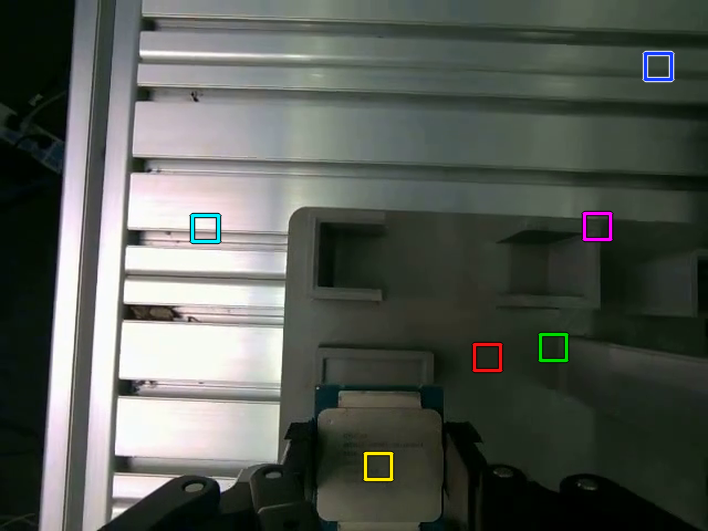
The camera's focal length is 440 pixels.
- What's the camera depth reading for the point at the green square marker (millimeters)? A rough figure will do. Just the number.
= 224
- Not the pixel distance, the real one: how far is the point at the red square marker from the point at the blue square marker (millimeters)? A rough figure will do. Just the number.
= 187
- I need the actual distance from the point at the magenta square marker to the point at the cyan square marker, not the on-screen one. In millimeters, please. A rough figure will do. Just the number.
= 191
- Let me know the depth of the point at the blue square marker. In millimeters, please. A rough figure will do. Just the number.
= 239
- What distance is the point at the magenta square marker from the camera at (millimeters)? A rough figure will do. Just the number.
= 188
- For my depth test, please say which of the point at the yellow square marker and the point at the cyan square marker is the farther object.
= point at the cyan square marker
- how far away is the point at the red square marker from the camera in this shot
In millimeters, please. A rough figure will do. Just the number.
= 224
